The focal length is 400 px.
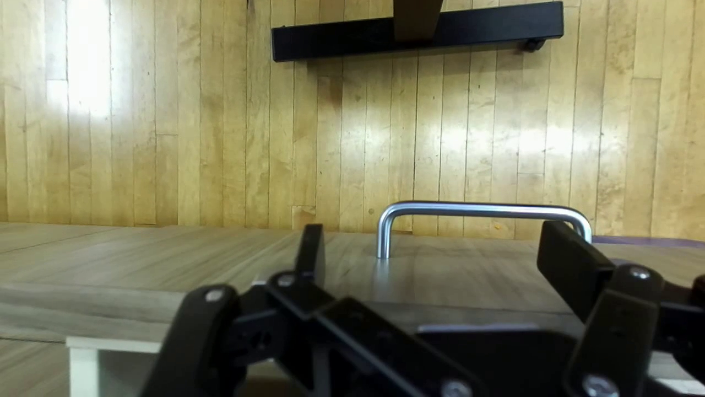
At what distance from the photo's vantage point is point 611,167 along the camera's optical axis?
35.35 inches

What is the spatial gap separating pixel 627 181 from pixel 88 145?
128.7 cm

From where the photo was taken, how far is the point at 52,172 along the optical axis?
3.372ft

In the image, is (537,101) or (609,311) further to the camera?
(537,101)

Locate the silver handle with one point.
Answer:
(480, 209)

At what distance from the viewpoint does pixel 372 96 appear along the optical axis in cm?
94.0

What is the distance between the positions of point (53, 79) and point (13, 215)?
0.369 m

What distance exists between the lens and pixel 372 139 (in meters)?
0.945

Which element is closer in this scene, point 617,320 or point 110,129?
point 617,320

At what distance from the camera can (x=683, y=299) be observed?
0.109 metres

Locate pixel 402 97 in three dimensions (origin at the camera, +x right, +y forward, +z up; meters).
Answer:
(0.108, 0.934, 0.224)

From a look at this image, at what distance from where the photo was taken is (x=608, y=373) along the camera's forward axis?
71 mm

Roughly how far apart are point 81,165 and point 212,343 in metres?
1.146

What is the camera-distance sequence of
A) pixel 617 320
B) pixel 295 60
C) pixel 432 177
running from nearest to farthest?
pixel 617 320, pixel 295 60, pixel 432 177

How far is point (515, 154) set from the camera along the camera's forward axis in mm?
917

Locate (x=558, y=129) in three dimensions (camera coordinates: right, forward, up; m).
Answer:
(0.454, 0.905, 0.145)

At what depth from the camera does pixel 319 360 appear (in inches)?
3.73

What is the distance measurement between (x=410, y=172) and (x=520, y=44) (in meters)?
0.362
